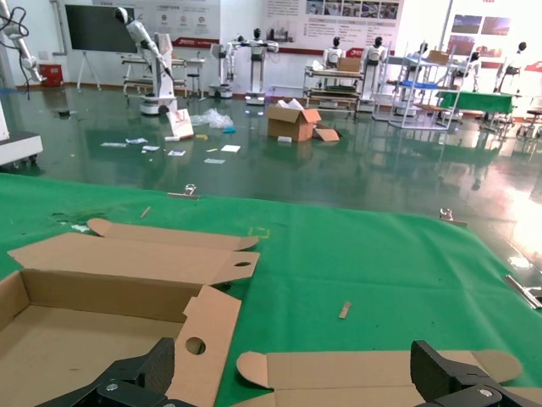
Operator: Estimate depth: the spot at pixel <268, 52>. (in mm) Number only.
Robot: 5508
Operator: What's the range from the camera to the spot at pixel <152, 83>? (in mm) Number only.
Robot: 5499
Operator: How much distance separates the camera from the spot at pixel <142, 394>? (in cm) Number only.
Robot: 9.9
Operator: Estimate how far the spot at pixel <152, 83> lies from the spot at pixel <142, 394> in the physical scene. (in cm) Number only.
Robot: 611.8
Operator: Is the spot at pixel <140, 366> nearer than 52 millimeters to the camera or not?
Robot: No.
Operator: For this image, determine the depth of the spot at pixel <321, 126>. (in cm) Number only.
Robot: 470.1
